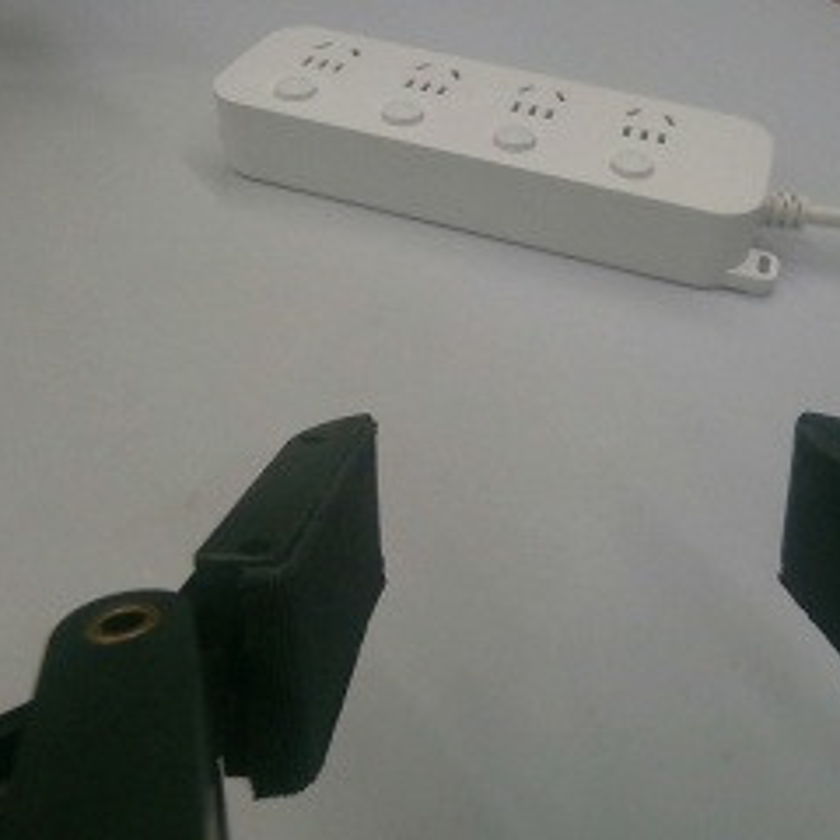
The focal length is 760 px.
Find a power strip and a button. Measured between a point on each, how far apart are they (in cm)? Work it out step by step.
Power strip: pixel (593, 173), depth ≈ 25.3 cm
Button: pixel (512, 138), depth ≈ 26.0 cm
Gap in the image plane ≈ 3.0 cm
Depth gap = 26.0 - 25.3 = 0.7 cm
Distance = √(gap in the image plane² + depth gap²) = √(3.0² + 0.7²) = 3.1 cm
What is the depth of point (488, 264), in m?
0.269
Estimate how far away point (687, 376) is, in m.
0.240
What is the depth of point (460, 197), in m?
0.268
